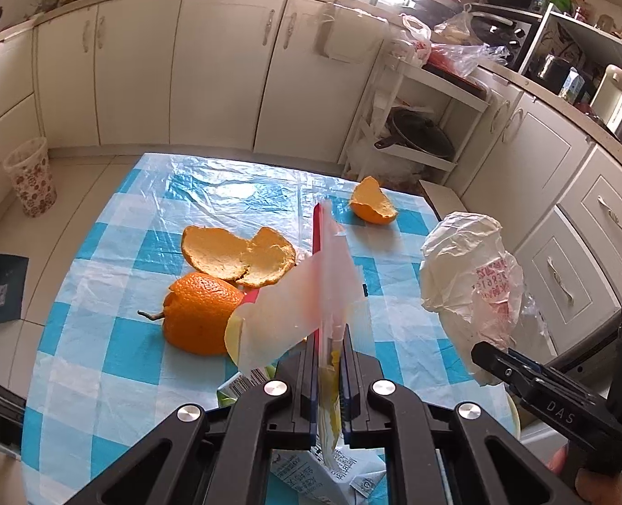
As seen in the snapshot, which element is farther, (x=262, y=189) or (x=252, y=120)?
(x=252, y=120)

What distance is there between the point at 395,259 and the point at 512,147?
705mm

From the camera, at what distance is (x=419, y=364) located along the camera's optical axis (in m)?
0.257

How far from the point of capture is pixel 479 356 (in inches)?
6.79

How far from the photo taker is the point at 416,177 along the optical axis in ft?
3.319

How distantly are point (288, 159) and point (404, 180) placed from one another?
1.606ft

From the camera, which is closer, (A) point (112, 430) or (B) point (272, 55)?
(A) point (112, 430)

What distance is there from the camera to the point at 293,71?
85.6cm

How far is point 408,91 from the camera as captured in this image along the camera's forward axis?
91.0 cm

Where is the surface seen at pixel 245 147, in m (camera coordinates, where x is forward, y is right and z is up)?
(1.089, -0.276, 0.436)

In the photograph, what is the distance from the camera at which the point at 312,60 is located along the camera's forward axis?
82.7cm

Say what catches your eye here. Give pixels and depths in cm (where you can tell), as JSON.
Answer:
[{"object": "drink carton", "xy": [329, 475], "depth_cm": 13.4}, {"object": "patterned waste bin", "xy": [29, 179]}, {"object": "blue checked tablecloth", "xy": [142, 357], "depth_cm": 19.7}]

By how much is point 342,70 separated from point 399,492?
1092mm

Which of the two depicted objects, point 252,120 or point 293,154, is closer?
point 252,120

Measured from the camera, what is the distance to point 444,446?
0.058 m

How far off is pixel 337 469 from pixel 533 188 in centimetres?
84.1

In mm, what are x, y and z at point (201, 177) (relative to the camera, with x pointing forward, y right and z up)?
(367, -156, 107)

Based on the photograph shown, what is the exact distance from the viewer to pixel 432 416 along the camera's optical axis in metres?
0.066
